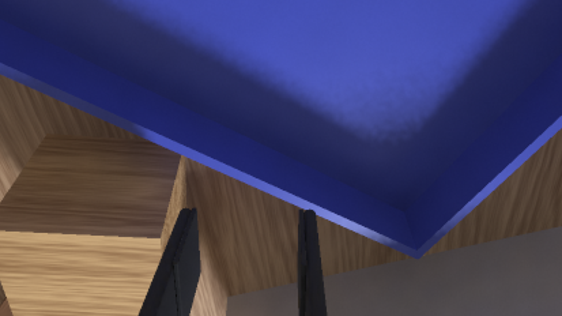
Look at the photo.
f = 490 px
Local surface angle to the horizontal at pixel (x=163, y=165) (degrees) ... 90 degrees
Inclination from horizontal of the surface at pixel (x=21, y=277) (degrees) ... 0 degrees
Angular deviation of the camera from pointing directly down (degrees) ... 36 degrees
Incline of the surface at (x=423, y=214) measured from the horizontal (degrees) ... 90 degrees
